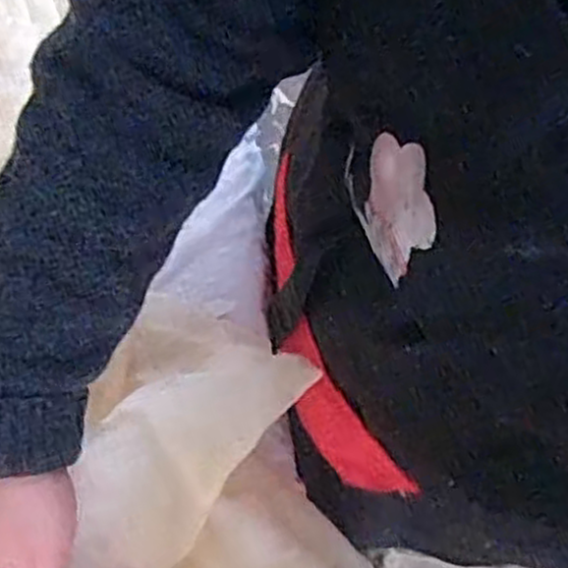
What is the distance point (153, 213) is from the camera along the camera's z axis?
1.086 ft

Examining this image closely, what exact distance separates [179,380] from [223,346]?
0.161 feet

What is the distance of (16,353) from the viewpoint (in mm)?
307

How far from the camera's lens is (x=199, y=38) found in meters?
0.304

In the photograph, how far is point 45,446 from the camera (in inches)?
12.48

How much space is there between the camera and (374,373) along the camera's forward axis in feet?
1.259

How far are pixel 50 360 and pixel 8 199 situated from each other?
0.228 feet

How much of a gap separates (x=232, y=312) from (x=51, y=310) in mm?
282

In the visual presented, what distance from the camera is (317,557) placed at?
1.650ft

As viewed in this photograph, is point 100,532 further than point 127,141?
Yes

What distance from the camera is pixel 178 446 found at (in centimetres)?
40.1

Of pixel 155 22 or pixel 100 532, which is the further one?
pixel 100 532

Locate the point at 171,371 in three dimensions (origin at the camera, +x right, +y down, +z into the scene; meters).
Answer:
(-0.078, 0.061, 0.527)

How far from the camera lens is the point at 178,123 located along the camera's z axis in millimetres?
321

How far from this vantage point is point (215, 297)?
59.3 cm

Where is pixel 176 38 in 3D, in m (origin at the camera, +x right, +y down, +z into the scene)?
(-0.043, -0.097, 0.302)

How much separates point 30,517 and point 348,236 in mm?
181

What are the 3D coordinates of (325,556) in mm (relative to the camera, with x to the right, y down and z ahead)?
(26, 176, 506)

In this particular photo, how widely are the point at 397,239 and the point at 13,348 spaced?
16.3 cm

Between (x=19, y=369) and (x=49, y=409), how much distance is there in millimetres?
23
